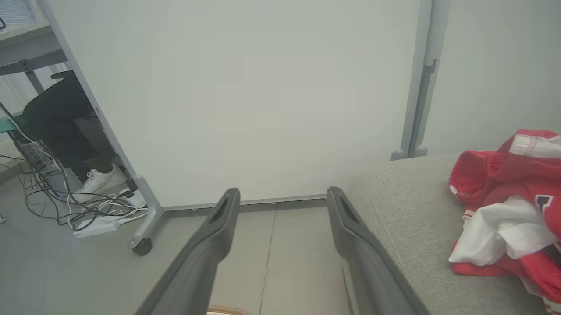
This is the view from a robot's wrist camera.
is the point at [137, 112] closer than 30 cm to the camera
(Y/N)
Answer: N
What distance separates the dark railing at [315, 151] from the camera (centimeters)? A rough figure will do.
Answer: dark railing not visible
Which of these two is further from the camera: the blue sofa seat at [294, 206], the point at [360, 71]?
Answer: no blue sofa seat in this image
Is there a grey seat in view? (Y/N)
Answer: Y
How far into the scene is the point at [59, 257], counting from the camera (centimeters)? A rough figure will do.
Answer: 84 cm
